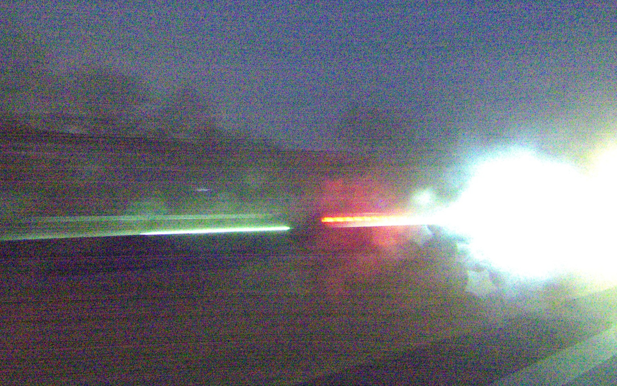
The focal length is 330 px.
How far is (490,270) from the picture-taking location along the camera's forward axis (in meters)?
4.31

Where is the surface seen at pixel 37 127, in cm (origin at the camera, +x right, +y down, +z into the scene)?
(-1994, -465, 2430)

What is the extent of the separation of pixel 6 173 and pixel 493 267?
32.4 m

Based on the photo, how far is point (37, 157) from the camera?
27606mm

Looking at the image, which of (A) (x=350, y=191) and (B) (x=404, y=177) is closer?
(A) (x=350, y=191)

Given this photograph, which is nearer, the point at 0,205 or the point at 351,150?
the point at 0,205

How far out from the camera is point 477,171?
59.8 metres

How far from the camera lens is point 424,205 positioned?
42.9m

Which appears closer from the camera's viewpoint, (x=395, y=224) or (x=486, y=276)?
(x=486, y=276)

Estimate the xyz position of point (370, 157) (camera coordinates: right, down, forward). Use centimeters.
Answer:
(842, -460, 4524)

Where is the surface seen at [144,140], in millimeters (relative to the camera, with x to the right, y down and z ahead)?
(-15566, -4772, 31392)

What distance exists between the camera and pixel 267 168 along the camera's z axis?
37.7 m

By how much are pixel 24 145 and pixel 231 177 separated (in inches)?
667

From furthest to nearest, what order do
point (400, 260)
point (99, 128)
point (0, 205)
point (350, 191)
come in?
point (350, 191) → point (99, 128) → point (0, 205) → point (400, 260)

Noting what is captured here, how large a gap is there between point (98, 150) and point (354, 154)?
29098 millimetres

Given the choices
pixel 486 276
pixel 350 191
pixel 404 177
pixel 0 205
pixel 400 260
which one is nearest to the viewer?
pixel 400 260

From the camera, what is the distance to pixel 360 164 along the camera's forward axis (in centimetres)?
4444

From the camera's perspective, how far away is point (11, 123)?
24.9 meters

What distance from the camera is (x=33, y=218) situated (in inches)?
768

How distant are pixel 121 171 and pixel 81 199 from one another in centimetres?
562

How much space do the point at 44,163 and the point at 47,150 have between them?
1099 mm

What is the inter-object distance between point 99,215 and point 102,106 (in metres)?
11.2

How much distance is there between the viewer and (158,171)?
105 feet
